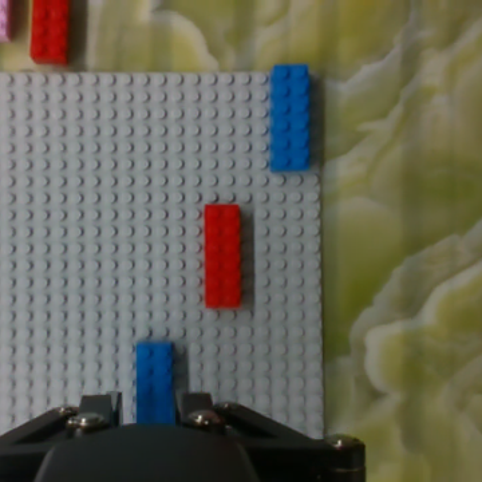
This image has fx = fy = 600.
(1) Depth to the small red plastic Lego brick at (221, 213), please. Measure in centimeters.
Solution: 27.5 cm
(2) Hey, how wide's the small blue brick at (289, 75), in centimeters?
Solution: 1.7 cm
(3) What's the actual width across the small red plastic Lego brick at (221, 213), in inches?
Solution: 0.6 in
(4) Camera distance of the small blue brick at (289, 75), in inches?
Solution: 10.8 in
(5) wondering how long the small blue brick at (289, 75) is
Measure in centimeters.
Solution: 4.8 cm
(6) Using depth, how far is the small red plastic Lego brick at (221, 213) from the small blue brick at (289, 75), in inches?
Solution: 2.7 in
